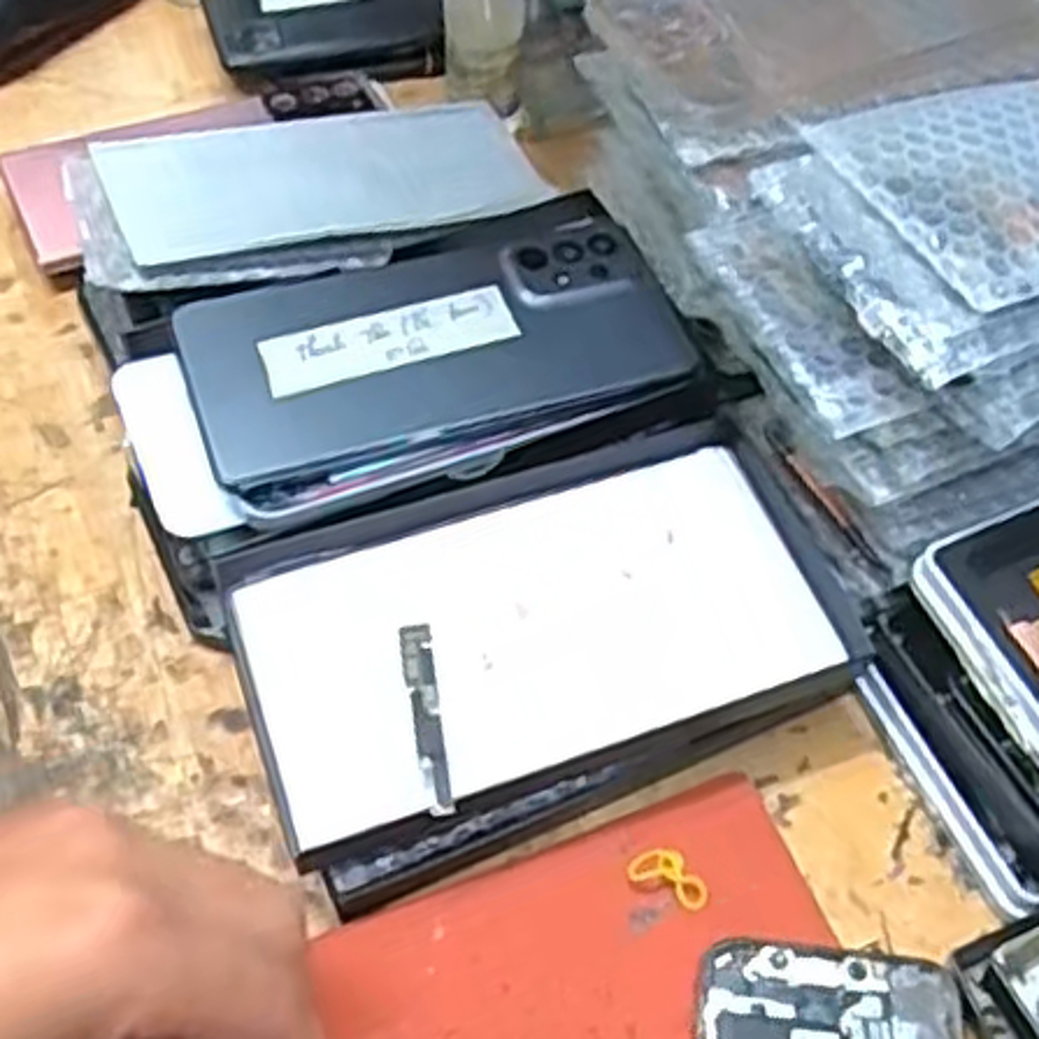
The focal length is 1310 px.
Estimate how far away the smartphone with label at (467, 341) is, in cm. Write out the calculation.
Endpoints: (194, 410), (659, 285)
Actual size ≈ 15.8 cm
Apparent size = √((659 - 194)² + (410 - 285)²) = 482 px
Depth = focal length · actual size / apparent size = 1310 · 15.8 / 482 = 42.9 cm
